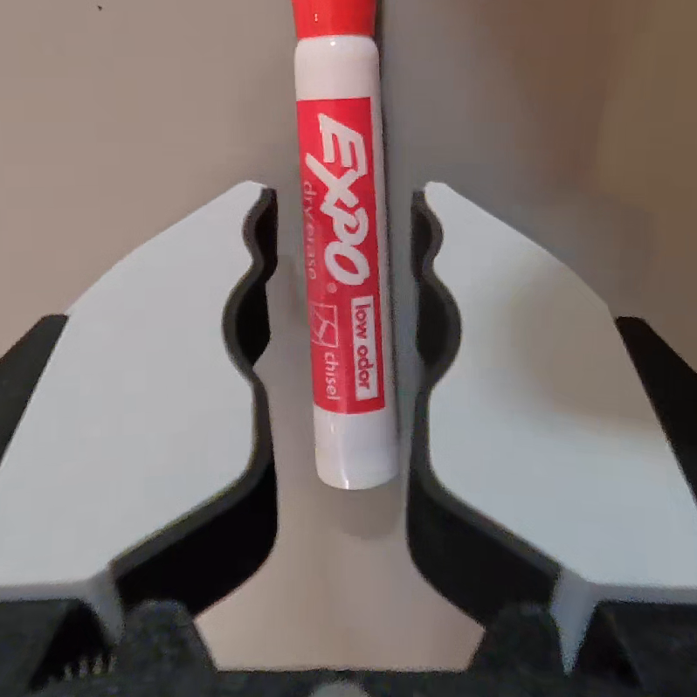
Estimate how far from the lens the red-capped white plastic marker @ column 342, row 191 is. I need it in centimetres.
13.3 cm from the camera.
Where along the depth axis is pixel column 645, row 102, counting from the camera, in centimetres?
About 13.9 cm from the camera.
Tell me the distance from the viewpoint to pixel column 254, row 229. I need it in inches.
I'd say 4.5 in.
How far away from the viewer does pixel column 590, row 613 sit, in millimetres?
Maybe 67 mm.
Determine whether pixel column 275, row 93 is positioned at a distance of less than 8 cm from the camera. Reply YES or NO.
NO.
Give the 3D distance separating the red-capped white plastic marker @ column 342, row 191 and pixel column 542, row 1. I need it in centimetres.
My estimate is 5.7 cm.
